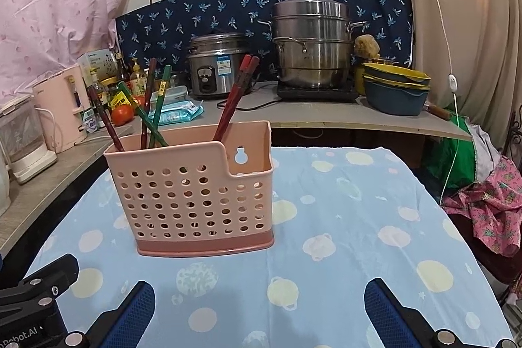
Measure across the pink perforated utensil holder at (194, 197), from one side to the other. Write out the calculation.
Actual size ≈ 16.2 cm
Opposite edges: (186, 127), (197, 256)
Size in pixels = √((197 − 186)² + (256 − 127)²) = 129 px
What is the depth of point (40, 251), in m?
0.333
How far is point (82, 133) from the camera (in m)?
0.666
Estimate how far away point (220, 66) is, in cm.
84.2
